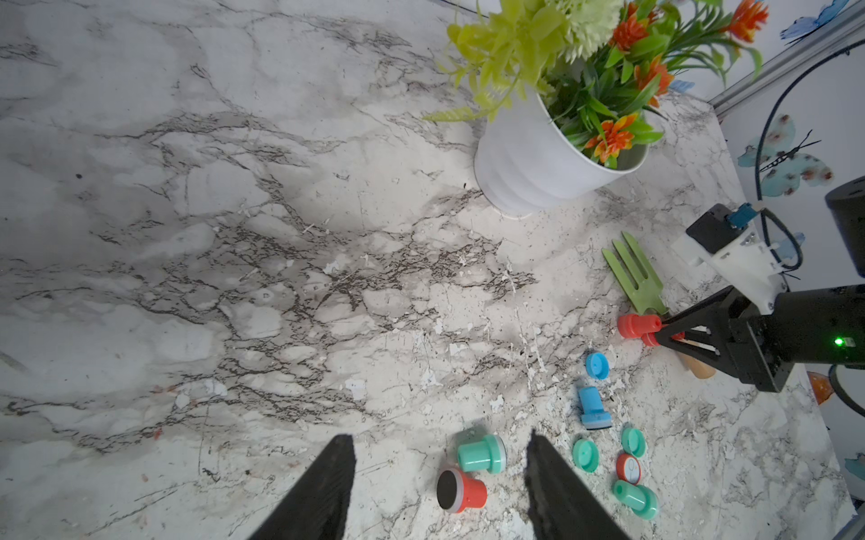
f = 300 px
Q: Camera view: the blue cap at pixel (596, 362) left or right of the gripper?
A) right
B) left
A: A
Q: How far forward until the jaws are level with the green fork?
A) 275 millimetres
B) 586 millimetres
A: A
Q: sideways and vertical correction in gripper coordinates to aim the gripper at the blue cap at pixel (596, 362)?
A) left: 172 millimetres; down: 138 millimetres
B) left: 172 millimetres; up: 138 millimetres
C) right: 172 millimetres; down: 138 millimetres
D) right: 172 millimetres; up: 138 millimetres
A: C
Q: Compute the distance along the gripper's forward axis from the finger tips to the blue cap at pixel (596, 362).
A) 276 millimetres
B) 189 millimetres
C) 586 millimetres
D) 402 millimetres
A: B
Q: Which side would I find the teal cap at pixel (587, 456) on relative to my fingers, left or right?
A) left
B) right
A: B
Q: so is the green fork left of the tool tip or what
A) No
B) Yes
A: A
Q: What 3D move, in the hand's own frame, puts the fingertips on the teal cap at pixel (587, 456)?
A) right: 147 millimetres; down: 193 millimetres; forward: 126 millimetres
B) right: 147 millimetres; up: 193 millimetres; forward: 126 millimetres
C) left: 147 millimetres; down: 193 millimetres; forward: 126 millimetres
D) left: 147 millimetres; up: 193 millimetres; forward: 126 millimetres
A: A
